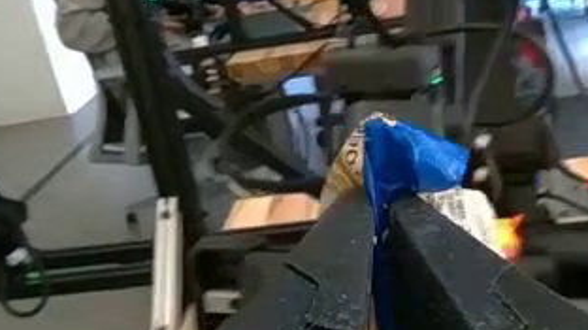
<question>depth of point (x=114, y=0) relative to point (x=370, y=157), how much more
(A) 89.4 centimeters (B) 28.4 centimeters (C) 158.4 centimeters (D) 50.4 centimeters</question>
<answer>D</answer>
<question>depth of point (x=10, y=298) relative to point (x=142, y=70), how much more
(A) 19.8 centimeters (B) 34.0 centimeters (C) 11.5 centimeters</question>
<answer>C</answer>
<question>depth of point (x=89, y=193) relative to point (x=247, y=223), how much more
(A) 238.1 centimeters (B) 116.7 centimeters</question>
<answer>A</answer>
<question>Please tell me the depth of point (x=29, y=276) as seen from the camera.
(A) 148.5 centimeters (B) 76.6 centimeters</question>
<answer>B</answer>
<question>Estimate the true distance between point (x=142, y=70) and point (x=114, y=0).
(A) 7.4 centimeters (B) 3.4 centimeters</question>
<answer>A</answer>
